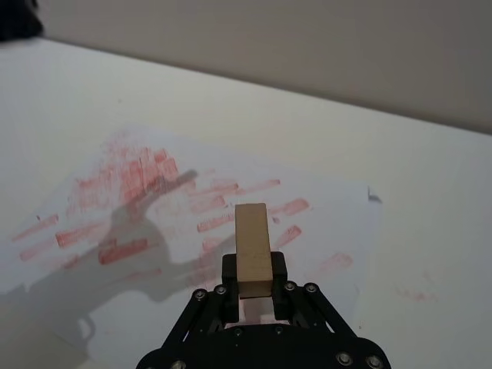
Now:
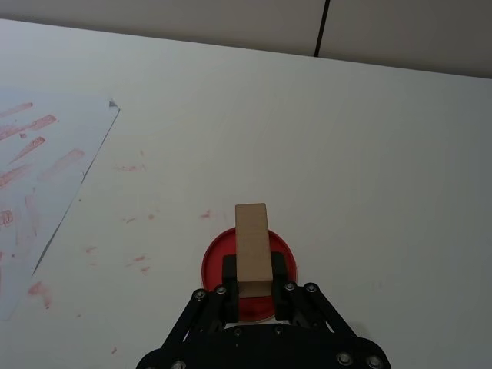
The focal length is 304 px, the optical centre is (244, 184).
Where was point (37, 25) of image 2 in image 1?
[271, 89]
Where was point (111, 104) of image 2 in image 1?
[371, 197]
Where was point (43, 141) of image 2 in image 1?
[299, 232]
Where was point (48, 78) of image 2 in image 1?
[290, 151]
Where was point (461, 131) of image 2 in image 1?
out of view
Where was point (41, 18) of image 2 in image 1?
[273, 82]
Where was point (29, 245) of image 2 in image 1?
out of view
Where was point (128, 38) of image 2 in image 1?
[373, 113]
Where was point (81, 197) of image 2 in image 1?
[363, 327]
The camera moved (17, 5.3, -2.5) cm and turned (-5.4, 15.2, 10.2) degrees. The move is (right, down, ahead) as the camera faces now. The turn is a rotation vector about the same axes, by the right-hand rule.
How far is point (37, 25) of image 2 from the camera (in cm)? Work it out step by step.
In image 1: (271, 89)
Lens distortion: small
Corrected for the turn = (271, 89) rotated by (5.4, -15.2, -10.2) degrees = (169, 58)
Shift in x = 169 - 37 = 132 px
Pixels from centre = 169 - 244 = -75 px
Depth = (focal length * move right - pixels from centre * move ahead) / shift = (304 * 17 - (-75) * (-2.5)) / 132 = (5168 - 187.5) / 132 = 4980.5 / 132 = 37.7 cm
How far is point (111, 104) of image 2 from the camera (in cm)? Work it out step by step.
In image 1: (371, 197)
Lens distortion: small
Corrected for the turn = (371, 197) rotated by (5.4, -15.2, -10.2) degrees = (282, 154)
Shift in x = 282 - 111 = 171 px
Pixels from centre = 282 - 244 = 38 px
Depth = (focal length * move right - pixels from centre * move ahead) / shift = (304 * 17 - 38 * (-2.5)) / 171 = (5168 - (-95)) / 171 = 5263 / 171 = 30.8 cm
